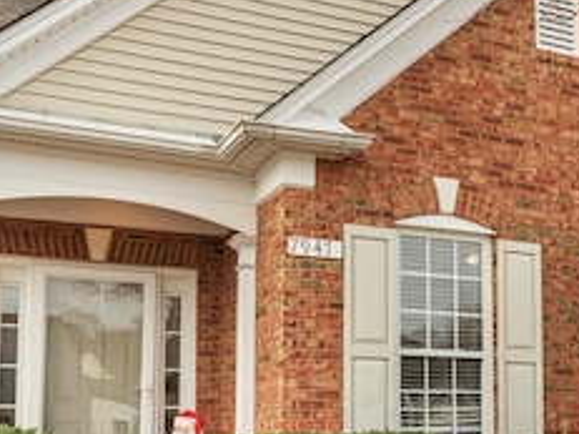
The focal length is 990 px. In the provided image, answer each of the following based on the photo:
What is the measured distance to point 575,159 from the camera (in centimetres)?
939

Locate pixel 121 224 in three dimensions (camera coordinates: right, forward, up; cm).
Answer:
(-162, 1009, -8)

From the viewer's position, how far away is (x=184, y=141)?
9.10m

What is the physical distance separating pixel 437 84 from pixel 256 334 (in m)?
2.81

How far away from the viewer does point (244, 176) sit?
9432 millimetres

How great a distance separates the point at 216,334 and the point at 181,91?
2.49 m

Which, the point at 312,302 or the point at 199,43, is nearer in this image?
the point at 312,302

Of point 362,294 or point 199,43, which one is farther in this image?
point 199,43

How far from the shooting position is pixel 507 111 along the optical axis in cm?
921

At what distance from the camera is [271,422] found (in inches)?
328

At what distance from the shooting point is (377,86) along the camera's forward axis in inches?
346

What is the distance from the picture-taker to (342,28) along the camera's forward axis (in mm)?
10630

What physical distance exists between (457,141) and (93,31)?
3.55 metres

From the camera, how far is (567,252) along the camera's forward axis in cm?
919

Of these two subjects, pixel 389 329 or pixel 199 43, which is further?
pixel 199 43

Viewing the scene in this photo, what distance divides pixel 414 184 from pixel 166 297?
3041mm

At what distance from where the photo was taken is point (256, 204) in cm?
933

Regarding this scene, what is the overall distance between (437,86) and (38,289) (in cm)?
427

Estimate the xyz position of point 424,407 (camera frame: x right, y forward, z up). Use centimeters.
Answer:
(119, 855, -167)

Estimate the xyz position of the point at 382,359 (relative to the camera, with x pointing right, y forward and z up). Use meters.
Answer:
(0.80, 8.37, -1.22)

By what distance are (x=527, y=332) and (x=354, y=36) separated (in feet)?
12.4
